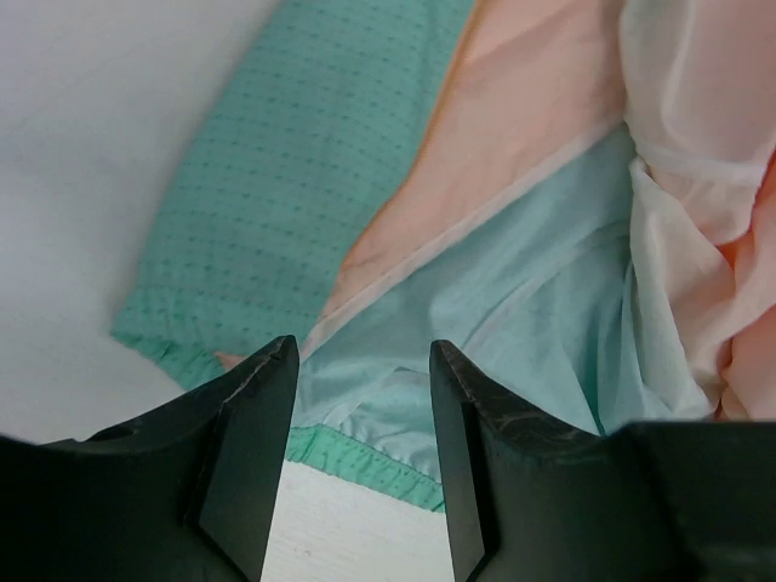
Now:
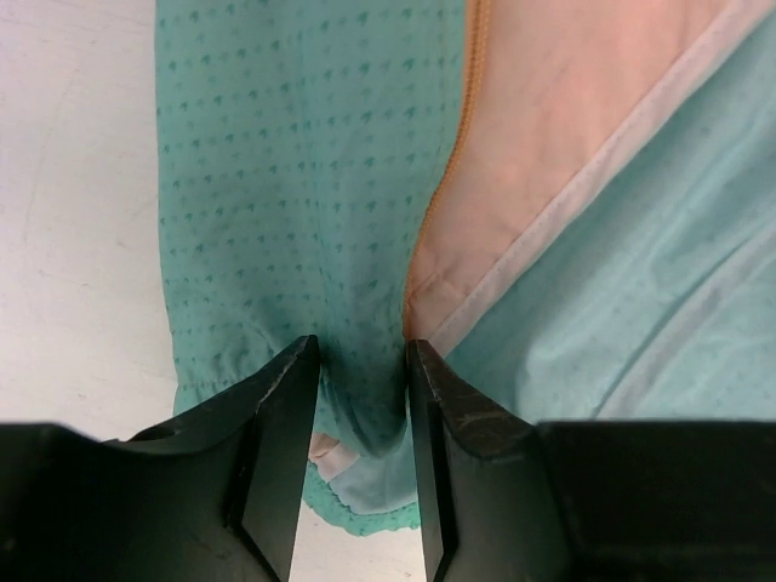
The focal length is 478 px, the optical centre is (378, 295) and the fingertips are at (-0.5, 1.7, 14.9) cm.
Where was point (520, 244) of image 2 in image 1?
[420, 252]
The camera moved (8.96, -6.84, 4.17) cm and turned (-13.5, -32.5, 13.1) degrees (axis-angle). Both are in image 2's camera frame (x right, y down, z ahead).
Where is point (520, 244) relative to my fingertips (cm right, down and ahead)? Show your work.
Match in image 1: (420, 252)
Lens distortion: small
Without the rotation = (420, 252) rotated by (13.5, 32.5, -13.1) degrees = (725, 55)
Parallax in x = 725 - 520 = 205 px
Pixels from centre = 725 - 378 = 347 px
Depth = (focal length × move right - pixels from centre × move ahead) / parallax = (478 × 8.96 - 347 × 4.17) / 205 = (4282.88 - 1446.99) / 205 = 2835.89 / 205 = 13.8 cm
Right of the camera = (x - centre x) × depth / focal length = (520 - 378) × 13.8 / 478 = 4.1 cm
Down from the camera = (y - centre y) × depth / focal length = (244 - 295) × 13.8 / 478 = -1.5 cm
Offset = (right, down, depth) - fingertips = (4.1, -1.5, 13.8) - (-0.5, 1.7, 14.9) = (4.6, -3.2, -1.1) cm
Between the fingers? no
